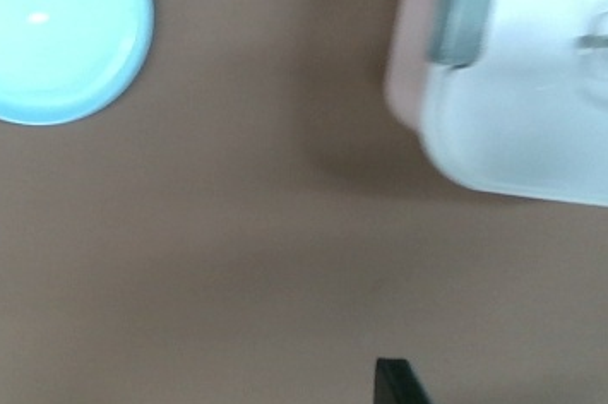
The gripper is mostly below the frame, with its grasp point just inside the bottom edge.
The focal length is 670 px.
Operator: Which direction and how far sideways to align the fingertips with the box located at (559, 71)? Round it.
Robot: 25 cm right
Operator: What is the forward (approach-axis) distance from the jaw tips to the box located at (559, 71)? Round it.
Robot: Approx. 32 cm
